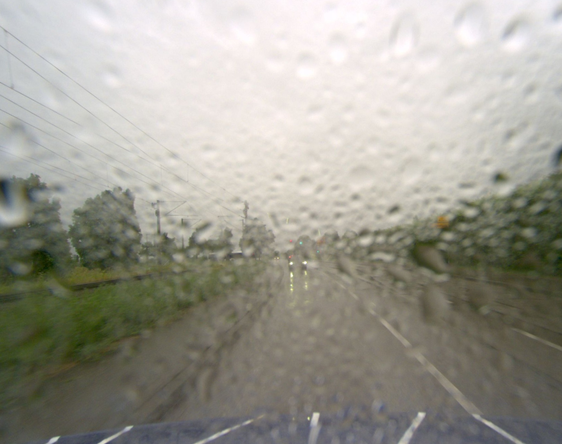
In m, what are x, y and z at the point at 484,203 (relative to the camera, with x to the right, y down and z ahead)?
(11.06, -0.97, 15.84)

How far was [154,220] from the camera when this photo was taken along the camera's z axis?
3386 centimetres

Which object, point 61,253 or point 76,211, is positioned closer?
point 61,253

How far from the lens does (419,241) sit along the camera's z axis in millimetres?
25734

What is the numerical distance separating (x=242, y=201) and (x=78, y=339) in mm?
26424

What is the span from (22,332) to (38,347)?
0.51 metres

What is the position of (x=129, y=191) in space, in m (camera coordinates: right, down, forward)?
(-16.31, -3.14, 37.44)

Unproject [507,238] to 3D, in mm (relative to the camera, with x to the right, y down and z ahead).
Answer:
(10886, 788, 13722)

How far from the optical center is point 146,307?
6.95 meters

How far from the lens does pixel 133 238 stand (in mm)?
35351

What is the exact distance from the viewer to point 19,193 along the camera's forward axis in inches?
999

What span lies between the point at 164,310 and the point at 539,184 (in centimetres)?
1483

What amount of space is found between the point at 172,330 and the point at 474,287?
36.8 feet

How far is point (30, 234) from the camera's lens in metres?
23.7

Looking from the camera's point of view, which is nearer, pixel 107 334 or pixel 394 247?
pixel 107 334

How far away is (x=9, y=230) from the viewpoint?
24441mm

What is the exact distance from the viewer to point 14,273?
23152 mm

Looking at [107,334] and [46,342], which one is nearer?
[46,342]

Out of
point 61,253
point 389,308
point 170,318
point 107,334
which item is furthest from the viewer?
point 61,253

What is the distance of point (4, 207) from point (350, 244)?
142 ft

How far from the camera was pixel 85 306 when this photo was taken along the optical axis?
6.54 m

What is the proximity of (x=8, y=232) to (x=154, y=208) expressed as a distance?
1208 centimetres

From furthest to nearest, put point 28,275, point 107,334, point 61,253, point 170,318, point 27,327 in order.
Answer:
point 61,253, point 28,275, point 170,318, point 107,334, point 27,327
